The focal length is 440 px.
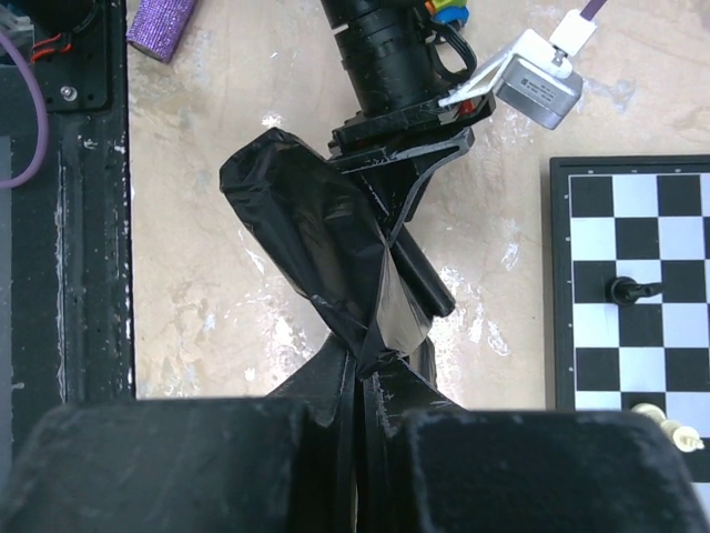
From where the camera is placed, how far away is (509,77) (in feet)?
0.784

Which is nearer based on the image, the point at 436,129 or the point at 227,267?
the point at 436,129

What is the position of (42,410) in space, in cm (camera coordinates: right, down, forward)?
(-29.2, 12.5, 39.2)

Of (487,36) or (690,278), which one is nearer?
(690,278)

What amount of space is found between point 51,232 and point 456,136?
0.376 m

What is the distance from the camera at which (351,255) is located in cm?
11.7

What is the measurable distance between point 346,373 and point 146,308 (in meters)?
0.364

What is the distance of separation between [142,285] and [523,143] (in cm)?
36.9

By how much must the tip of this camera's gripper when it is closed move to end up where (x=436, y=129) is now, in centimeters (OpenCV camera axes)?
(4.6, -10.6, 11.8)

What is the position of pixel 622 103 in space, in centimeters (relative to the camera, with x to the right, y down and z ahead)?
(23.0, -15.1, 38.4)

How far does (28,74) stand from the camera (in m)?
0.354

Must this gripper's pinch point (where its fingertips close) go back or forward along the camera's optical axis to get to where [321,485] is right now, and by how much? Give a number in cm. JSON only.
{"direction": "back", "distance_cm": 9.5}

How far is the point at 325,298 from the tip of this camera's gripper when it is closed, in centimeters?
4.5

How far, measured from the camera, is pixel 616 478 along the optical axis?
30 millimetres

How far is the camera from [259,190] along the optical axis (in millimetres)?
109

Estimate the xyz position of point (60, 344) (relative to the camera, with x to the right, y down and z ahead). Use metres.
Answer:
(-0.277, 0.065, 0.394)

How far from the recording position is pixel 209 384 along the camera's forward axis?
1.289 ft

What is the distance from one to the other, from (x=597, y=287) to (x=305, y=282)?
32.4cm

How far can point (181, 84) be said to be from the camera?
410mm

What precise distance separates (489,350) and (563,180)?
15.6cm

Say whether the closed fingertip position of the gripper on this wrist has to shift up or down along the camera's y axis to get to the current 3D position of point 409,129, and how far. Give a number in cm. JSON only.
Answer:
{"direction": "up", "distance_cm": 10.8}

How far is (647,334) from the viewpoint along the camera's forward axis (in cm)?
35.1

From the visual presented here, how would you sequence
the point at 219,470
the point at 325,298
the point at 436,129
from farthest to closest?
the point at 436,129, the point at 325,298, the point at 219,470

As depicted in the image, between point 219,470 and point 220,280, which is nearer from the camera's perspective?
point 219,470

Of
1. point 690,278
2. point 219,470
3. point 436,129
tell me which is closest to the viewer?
point 219,470

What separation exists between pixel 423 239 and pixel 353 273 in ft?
0.918

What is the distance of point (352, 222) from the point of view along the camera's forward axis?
0.123m
